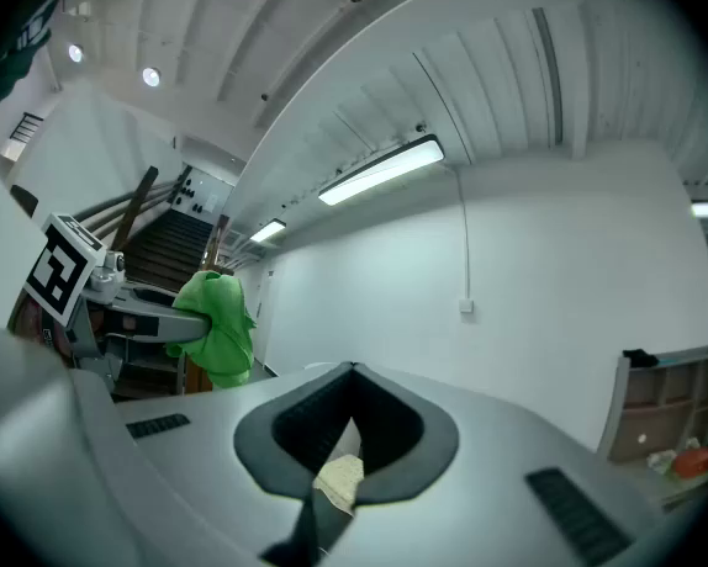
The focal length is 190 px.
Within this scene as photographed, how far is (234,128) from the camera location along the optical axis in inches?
130.00

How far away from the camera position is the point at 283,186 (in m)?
2.012

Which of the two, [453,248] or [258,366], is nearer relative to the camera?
[453,248]

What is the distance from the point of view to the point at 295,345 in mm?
2390

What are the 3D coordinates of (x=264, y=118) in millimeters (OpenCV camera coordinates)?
(-2098, -3833, 3197)

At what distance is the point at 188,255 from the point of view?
270.1 centimetres

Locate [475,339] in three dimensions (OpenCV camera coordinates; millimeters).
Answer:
(766, 360, 1036)

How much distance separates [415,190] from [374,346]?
1512 millimetres

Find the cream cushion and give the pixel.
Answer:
(339,481)

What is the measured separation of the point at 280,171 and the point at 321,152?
1.920 ft

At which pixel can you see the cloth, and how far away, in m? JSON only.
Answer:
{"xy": [215, 327], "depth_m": 0.158}

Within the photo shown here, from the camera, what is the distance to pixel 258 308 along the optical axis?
3.679 m

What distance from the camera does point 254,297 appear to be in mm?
4015

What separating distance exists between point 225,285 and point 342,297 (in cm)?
183.1

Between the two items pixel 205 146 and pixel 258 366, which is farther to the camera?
pixel 205 146

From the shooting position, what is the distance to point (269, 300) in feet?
10.988

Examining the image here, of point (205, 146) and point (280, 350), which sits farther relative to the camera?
point (205, 146)

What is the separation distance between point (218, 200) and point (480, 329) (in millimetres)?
6998

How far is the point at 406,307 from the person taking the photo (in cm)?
143.9
